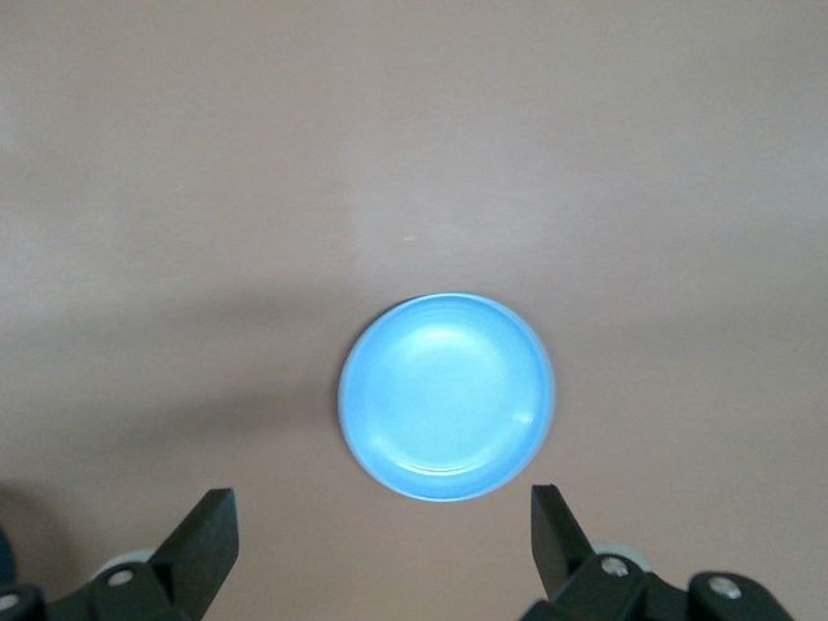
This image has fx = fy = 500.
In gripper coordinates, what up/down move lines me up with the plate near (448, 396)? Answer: Down: 58 millimeters.
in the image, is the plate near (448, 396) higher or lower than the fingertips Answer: Higher.
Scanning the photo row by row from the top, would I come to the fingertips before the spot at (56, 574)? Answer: Yes.
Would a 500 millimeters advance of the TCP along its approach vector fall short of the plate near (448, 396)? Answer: No.
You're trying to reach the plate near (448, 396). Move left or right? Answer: Right.
